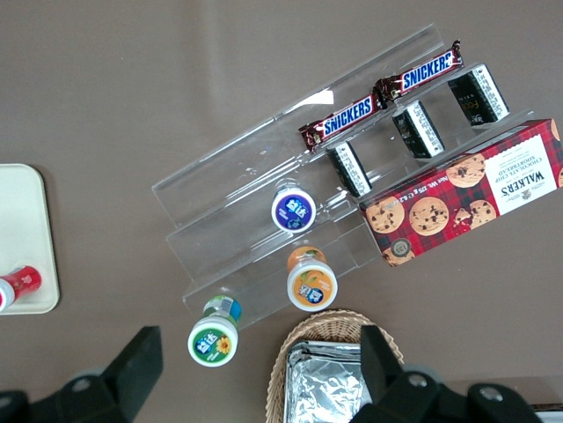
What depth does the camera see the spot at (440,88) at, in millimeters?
around 542mm

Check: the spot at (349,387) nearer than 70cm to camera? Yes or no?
yes

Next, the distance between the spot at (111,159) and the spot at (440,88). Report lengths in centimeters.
around 53.4cm

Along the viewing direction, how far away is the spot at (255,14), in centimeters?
around 54.2cm

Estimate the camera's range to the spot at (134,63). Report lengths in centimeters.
around 55.1cm

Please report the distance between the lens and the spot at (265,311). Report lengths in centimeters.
around 51.4cm

